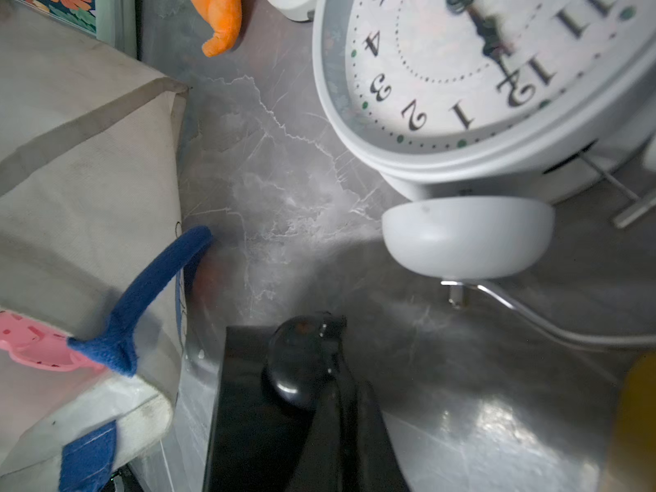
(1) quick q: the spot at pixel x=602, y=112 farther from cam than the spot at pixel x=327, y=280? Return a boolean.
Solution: false
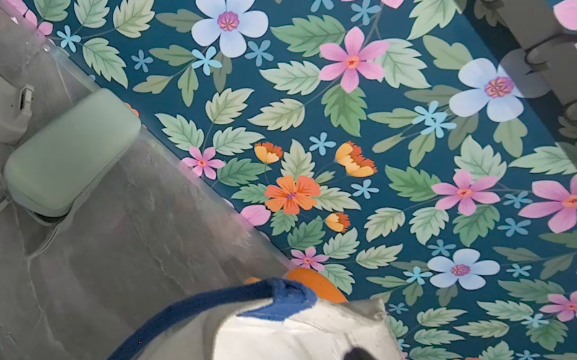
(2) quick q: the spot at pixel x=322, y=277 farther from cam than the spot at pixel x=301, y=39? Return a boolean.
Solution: true
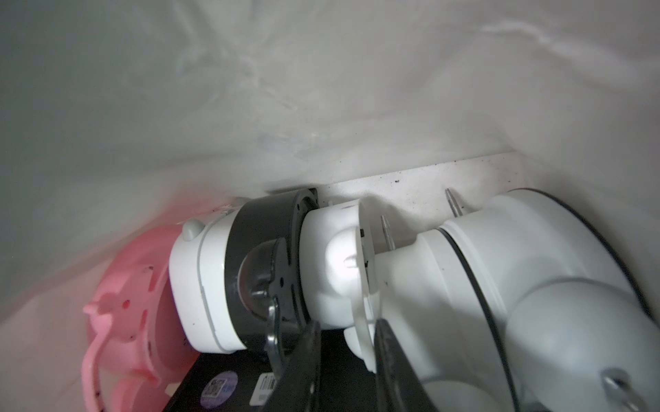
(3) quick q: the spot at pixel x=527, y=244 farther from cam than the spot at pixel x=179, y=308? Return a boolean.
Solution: false
